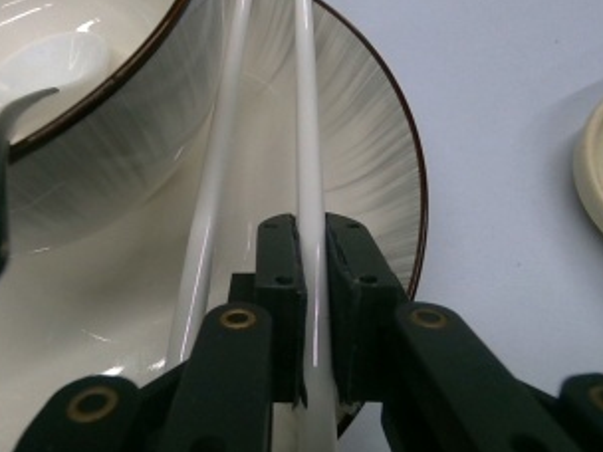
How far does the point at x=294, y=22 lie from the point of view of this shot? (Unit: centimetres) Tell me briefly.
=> The depth of the point at x=294, y=22 is 12.9cm.
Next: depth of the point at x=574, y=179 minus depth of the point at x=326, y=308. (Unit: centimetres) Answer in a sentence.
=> Measured from the camera, the point at x=574, y=179 sits behind the point at x=326, y=308 by 4.5cm.
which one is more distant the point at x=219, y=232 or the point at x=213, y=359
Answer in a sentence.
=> Measured from the camera, the farther of the point at x=219, y=232 and the point at x=213, y=359 is the point at x=219, y=232.
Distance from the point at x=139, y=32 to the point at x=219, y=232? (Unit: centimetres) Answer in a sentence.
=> Taking depth into account, the point at x=219, y=232 and the point at x=139, y=32 are 6.6cm apart.
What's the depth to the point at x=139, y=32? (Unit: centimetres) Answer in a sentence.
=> The z-distance from the camera to the point at x=139, y=32 is 12.6cm.
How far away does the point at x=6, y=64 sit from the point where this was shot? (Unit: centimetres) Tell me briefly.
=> The camera is separated from the point at x=6, y=64 by 12.5cm.
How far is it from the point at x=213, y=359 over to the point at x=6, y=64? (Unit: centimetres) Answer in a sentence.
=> The point at x=213, y=359 and the point at x=6, y=64 sit about 12.3cm from each other.
